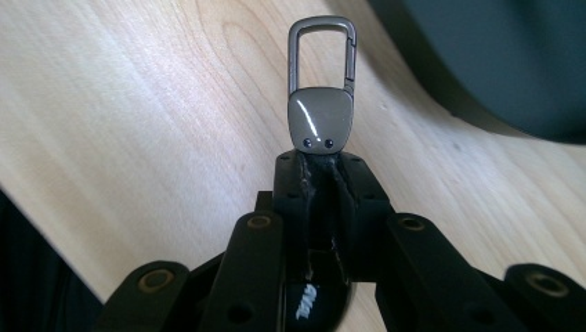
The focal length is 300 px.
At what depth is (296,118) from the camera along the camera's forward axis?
3.72 inches

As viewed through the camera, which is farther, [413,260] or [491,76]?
[491,76]

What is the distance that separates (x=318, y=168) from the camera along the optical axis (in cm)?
9.8

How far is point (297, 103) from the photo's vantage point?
0.093m

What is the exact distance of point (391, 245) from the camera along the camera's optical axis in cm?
7.0

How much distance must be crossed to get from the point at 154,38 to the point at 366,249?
0.419ft

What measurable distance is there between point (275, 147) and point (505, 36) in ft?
0.371

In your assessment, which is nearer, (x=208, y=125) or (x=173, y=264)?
(x=173, y=264)

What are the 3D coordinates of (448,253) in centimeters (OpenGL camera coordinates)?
(3.3, -1.8, -6.3)

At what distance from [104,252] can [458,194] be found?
0.181 meters

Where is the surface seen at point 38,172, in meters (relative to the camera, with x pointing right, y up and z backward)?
(-0.125, -0.003, -0.147)

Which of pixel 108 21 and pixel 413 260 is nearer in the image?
pixel 413 260

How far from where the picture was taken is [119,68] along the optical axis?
0.452 feet

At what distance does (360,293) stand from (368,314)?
0.013 meters

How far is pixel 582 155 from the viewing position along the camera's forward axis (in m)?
0.142

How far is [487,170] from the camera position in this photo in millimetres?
144

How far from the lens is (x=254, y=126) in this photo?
142 millimetres

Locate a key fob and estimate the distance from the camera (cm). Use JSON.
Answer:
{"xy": [319, 121], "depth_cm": 9.4}
